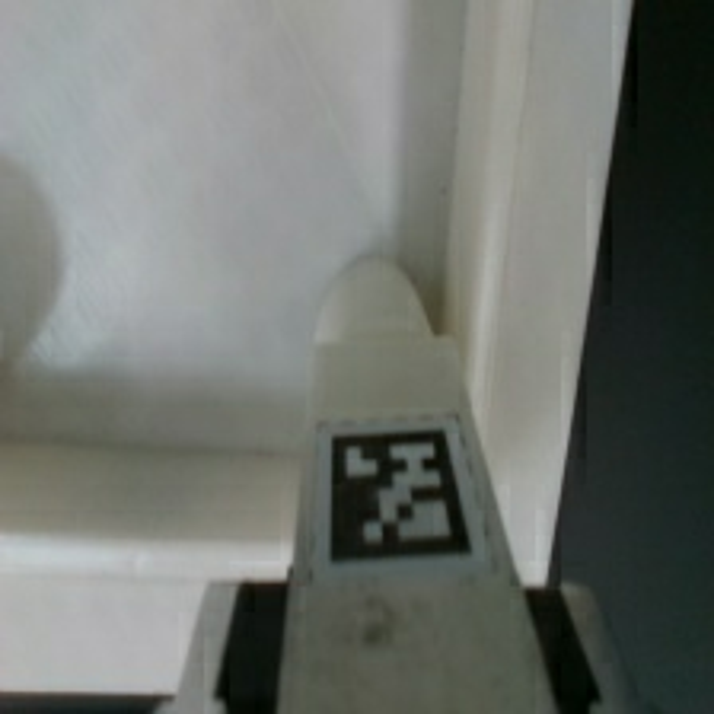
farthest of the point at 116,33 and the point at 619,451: point at 619,451
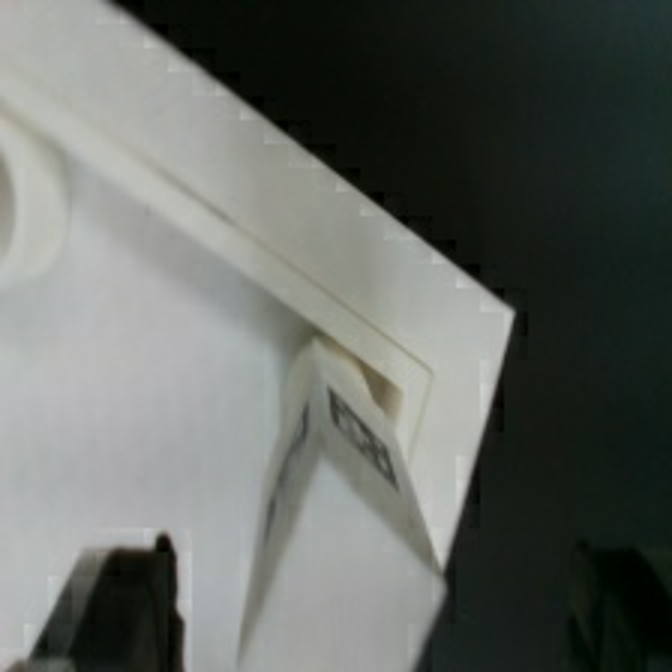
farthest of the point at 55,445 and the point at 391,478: point at 55,445
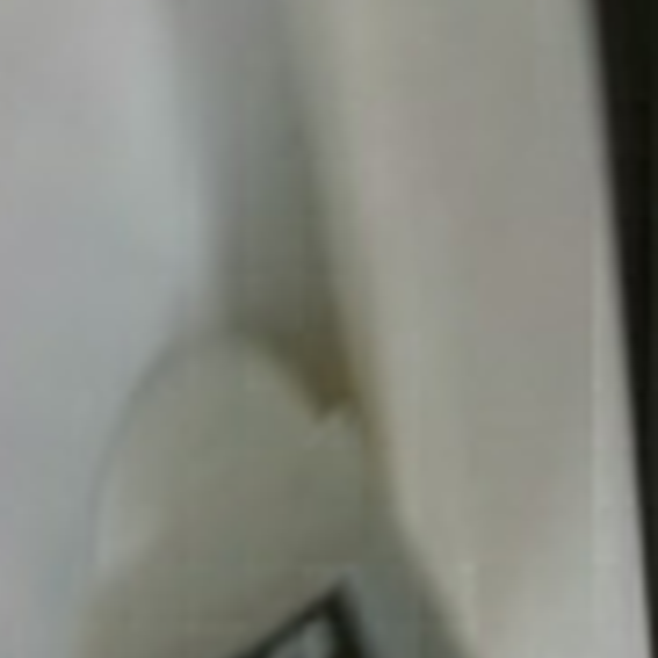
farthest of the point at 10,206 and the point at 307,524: point at 10,206
